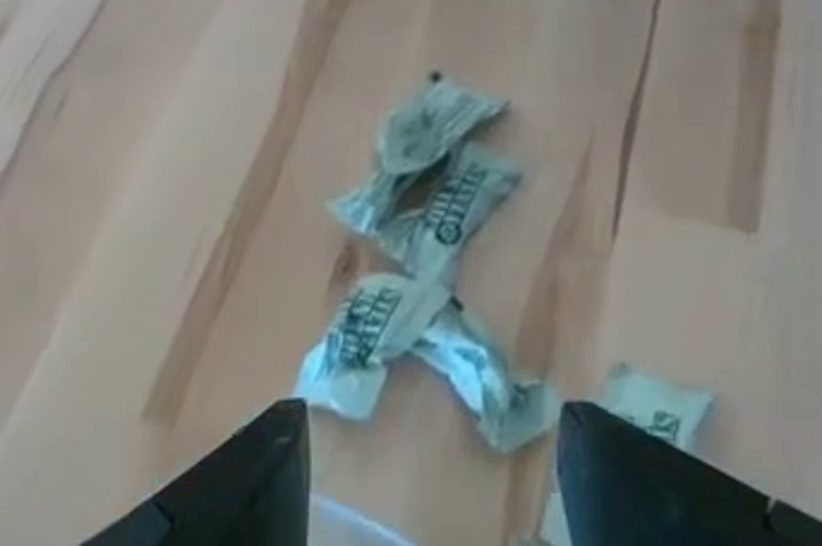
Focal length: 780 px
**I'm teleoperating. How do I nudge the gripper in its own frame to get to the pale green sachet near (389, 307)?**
Left: 0.4 centimeters, down: 2.8 centimeters, forward: 12.4 centimeters.

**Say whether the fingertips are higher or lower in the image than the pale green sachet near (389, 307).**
Lower.

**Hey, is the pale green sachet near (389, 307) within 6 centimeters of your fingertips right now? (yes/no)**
No.

